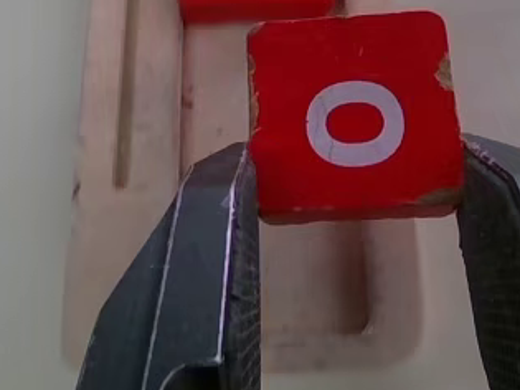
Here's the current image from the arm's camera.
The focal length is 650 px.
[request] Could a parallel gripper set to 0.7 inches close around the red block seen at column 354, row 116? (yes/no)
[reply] No.
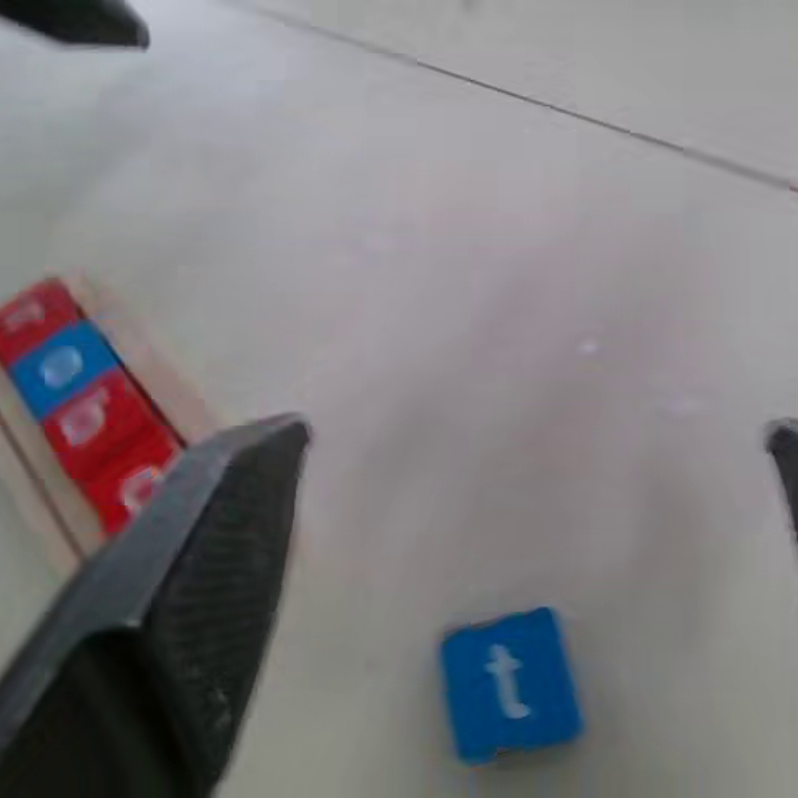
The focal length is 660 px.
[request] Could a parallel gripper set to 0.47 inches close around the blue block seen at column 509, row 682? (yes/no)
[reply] No.
